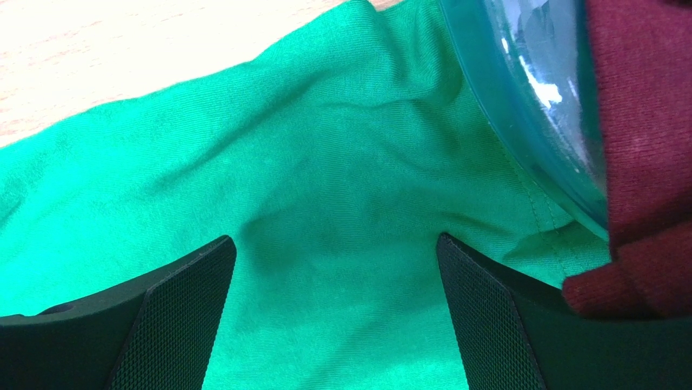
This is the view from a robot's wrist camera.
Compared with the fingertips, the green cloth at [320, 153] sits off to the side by 6 millimetres left.
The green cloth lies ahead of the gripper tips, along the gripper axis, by 28 millimetres.
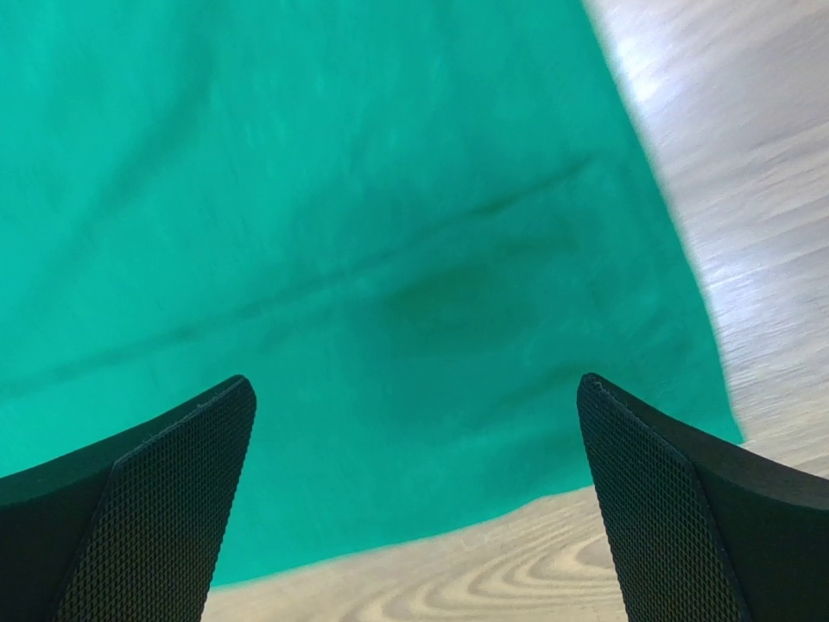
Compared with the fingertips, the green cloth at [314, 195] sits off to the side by 36 millimetres left.
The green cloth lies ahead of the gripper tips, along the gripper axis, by 78 millimetres.
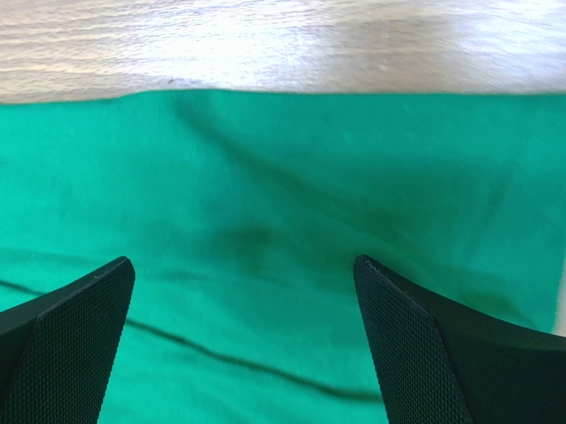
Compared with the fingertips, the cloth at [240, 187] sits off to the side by 2 millimetres left.
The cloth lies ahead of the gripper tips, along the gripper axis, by 44 millimetres.
